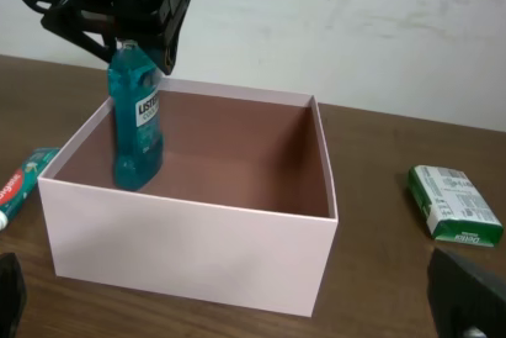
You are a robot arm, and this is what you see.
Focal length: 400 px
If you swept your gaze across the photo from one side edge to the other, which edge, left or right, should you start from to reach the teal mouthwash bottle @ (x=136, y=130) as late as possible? Right
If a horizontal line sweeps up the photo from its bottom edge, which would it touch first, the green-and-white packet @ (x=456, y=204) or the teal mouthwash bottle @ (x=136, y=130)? The green-and-white packet
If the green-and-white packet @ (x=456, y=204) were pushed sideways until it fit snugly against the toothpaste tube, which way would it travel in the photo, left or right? Left
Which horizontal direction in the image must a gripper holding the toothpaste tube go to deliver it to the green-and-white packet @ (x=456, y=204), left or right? Right
